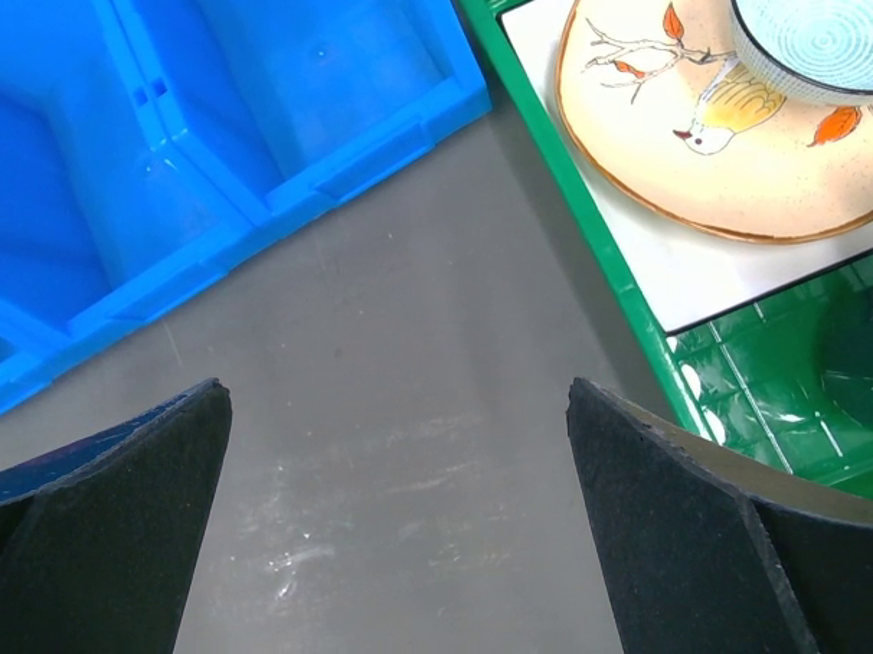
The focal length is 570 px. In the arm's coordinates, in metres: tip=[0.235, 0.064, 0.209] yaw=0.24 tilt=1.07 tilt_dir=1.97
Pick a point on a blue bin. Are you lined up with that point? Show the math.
Blue bin: pixel (160, 117)
Spot straight below the gripper: (492, 402)
Gap right in the image: about -0.147 m
Gap up in the image: about 0.138 m
Image right, in the arm's axes = (cos(yaw), sin(yaw)) = (cos(0.24), sin(0.24)) = (0.971, 0.238)
Image up, in the arm's axes = (-sin(yaw), cos(yaw)) = (-0.238, 0.971)
Move = gap right * image right + gap up * image up = -0.147 * (0.971, 0.238) + 0.138 * (-0.238, 0.971) = (-0.176, 0.099) m
New position = tip + move = (0.235, 0.064) + (-0.176, 0.099) = (0.059, 0.163) m
Distance to move = sqrt((-0.176)^2 + 0.099^2) = 0.202 m
Lined up (within 0.02 m)? 0.202 >= 0.02, so no
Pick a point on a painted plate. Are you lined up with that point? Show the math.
Painted plate: pixel (686, 131)
Spot straight below the gripper: (492, 402)
Gap right in the image: about 0.111 m
Gap up in the image: about 0.144 m
Image right, in the arm's axes = (cos(yaw), sin(yaw)) = (cos(0.24), sin(0.24)) = (0.971, 0.238)
Image up, in the arm's axes = (-sin(yaw), cos(yaw)) = (-0.238, 0.971)
Move = gap right * image right + gap up * image up = 0.111 * (0.971, 0.238) + 0.144 * (-0.238, 0.971) = (0.074, 0.166) m
New position = tip + move = (0.235, 0.064) + (0.074, 0.166) = (0.309, 0.230) m
Distance to move = sqrt(0.074^2 + 0.166^2) = 0.182 m
Lined up (within 0.02 m)? 0.182 >= 0.02, so no
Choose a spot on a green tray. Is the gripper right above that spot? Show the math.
Green tray: pixel (744, 381)
Spot straight below the gripper: (492, 402)
Gap right in the image: about 0.136 m
Gap up in the image: about 0.011 m
Image right, in the arm's axes = (cos(yaw), sin(yaw)) = (cos(0.24), sin(0.24)) = (0.971, 0.238)
Image up, in the arm's axes = (-sin(yaw), cos(yaw)) = (-0.238, 0.971)
Move = gap right * image right + gap up * image up = 0.136 * (0.971, 0.238) + 0.011 * (-0.238, 0.971) = (0.129, 0.043) m
New position = tip + move = (0.235, 0.064) + (0.129, 0.043) = (0.364, 0.107) m
Distance to move = sqrt(0.129^2 + 0.043^2) = 0.136 m
Lined up (within 0.02 m)? 0.136 >= 0.02, so no
